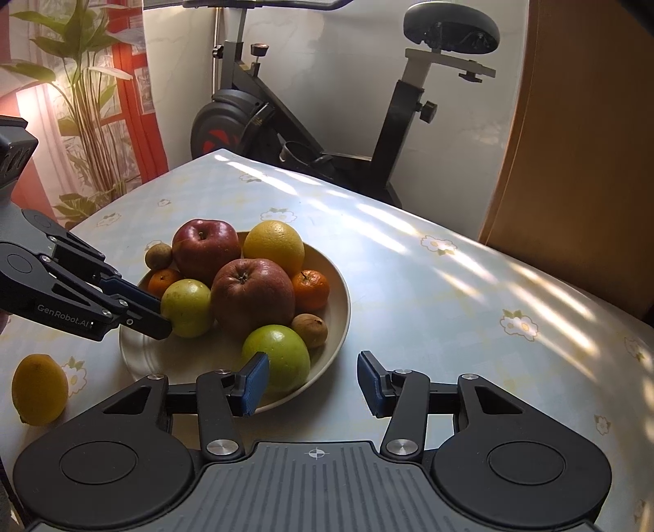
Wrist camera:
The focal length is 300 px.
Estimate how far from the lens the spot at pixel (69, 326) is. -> about 13cm
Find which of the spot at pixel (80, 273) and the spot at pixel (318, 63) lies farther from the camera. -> the spot at pixel (318, 63)
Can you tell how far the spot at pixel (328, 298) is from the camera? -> about 26cm
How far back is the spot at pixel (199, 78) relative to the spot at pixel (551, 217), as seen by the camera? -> about 73cm
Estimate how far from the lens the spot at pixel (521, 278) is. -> about 30cm
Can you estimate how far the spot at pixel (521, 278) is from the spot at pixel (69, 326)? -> about 42cm
